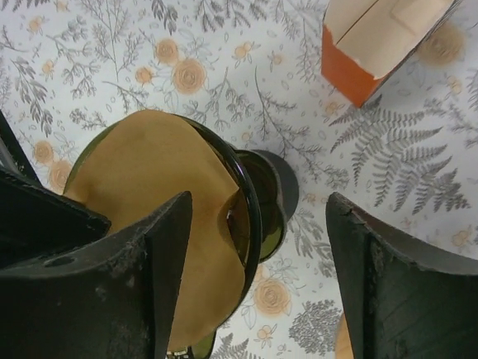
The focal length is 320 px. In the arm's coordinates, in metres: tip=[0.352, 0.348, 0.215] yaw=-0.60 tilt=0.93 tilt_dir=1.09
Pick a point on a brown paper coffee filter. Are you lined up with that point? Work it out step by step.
Brown paper coffee filter: pixel (153, 156)
Spot straight below the gripper: (258, 199)
Error right in the picture ≈ -0.046 m
Error up in the picture ≈ 0.021 m
Picture right, in the arm's axes = (cos(yaw), sin(yaw)) = (cos(-0.60), sin(-0.60)) = (0.825, -0.565)
Picture up, in the arm's axes = (-sin(yaw), cos(yaw)) = (0.565, 0.825)
Move = error right · picture right + error up · picture up = -0.046 · (0.825, -0.565) + 0.021 · (0.565, 0.825) = (-0.026, 0.043) m
Goal = tip + move = (0.352, 0.348) + (-0.026, 0.043) = (0.326, 0.391) m
Distance to move = √((-0.026)² + 0.043²) = 0.050 m
Lined up (within 0.02 m)? 0.050 ≥ 0.02, so no
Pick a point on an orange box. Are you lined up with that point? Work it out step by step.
Orange box: pixel (385, 5)
Spot straight below the gripper: (258, 199)
Error right in the picture ≈ 0.102 m
Error up in the picture ≈ 0.182 m
Picture right, in the arm's axes = (cos(yaw), sin(yaw)) = (cos(-0.60), sin(-0.60)) = (0.825, -0.565)
Picture up, in the arm's axes = (-sin(yaw), cos(yaw)) = (0.565, 0.825)
Move = error right · picture right + error up · picture up = 0.102 · (0.825, -0.565) + 0.182 · (0.565, 0.825) = (0.187, 0.093) m
Goal = tip + move = (0.352, 0.348) + (0.187, 0.093) = (0.539, 0.441) m
Distance to move = √(0.187² + 0.093²) = 0.209 m
Lined up (within 0.02 m)? 0.209 ≥ 0.02, so no
